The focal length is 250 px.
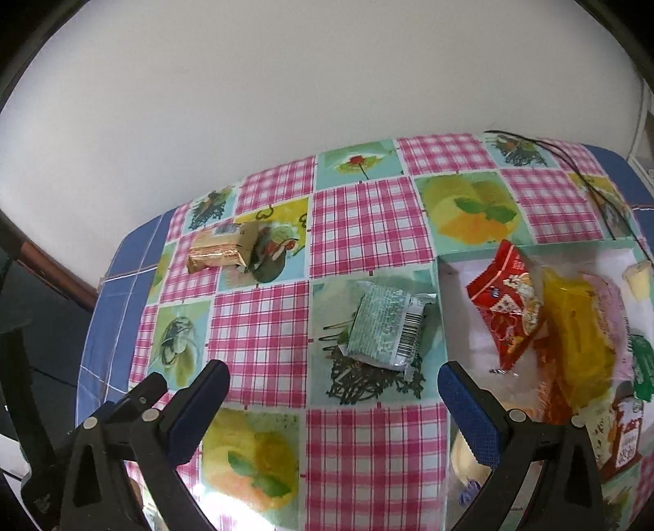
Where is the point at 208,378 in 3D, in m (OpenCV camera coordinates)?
(-0.050, 0.037, 0.089)

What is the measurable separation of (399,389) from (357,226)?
0.166m

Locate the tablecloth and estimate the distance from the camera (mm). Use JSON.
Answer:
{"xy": [368, 229], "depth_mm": 253}

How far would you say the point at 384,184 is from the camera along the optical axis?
277 mm

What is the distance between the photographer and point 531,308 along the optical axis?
13.7cm

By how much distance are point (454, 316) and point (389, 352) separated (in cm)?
6.6

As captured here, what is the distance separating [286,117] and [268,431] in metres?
0.387

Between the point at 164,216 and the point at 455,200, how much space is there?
53.8 centimetres

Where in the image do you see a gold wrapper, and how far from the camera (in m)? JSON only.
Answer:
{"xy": [223, 249], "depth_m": 0.260}

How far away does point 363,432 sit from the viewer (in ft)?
0.565

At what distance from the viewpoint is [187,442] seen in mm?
65

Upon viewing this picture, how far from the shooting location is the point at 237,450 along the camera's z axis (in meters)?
0.189

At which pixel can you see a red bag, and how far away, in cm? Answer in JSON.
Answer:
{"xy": [507, 302], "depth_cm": 14.2}

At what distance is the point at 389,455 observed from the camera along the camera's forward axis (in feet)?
0.518

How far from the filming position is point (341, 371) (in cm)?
20.2

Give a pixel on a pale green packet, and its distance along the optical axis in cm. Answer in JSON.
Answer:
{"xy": [386, 327], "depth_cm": 18.2}

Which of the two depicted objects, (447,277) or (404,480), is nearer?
(404,480)

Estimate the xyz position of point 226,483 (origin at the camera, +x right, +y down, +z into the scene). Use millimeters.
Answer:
(-102, 191, 173)

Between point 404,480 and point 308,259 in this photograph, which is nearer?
point 404,480

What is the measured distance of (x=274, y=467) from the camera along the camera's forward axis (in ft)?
0.570
